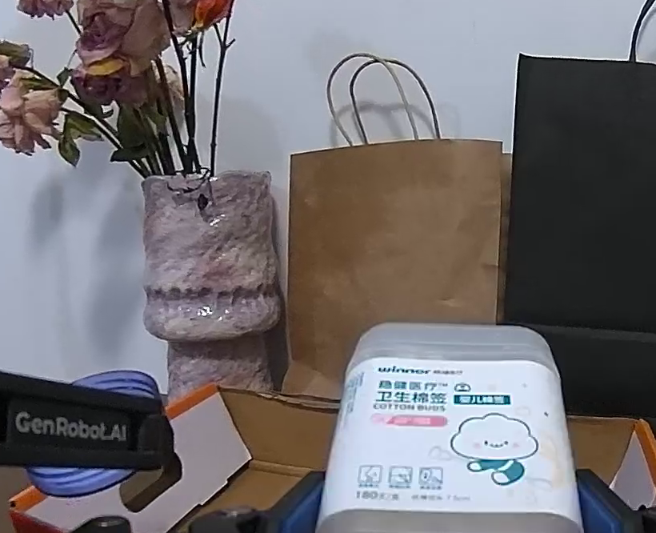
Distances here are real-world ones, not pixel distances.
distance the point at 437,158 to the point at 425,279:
0.102m
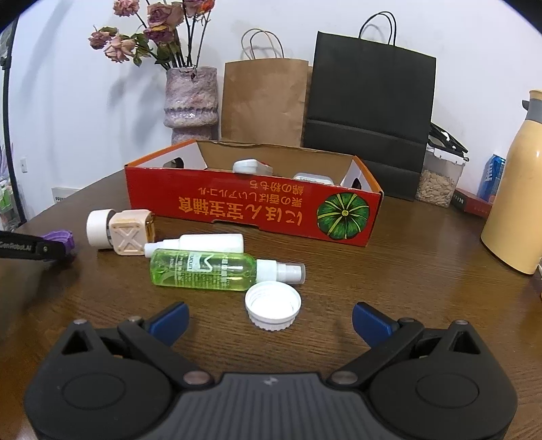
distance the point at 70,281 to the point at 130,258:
0.074m
